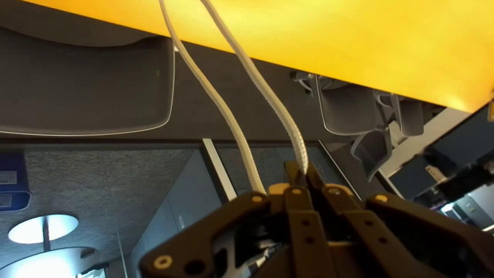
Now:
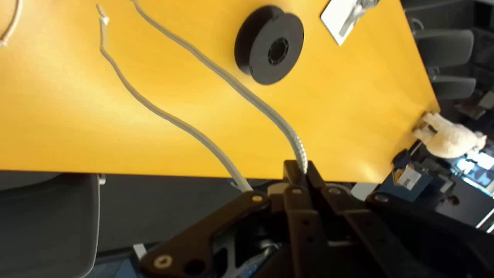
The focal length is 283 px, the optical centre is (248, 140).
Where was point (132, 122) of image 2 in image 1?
out of view
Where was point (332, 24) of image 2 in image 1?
out of view
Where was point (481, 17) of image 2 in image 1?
out of view
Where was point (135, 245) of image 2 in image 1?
[204, 139]
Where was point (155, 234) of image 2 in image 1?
[221, 132]
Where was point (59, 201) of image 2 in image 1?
[141, 62]
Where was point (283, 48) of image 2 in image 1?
out of view
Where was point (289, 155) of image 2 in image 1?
[370, 56]
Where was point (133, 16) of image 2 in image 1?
out of view
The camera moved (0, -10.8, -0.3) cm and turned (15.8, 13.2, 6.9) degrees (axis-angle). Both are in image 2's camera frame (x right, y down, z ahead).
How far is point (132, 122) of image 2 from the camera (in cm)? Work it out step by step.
In image 1: out of view, so can't triangulate
Depth ≈ 67.6 cm
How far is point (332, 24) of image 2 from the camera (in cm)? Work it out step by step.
In image 1: out of view, so can't triangulate
Depth ≈ 94.4 cm
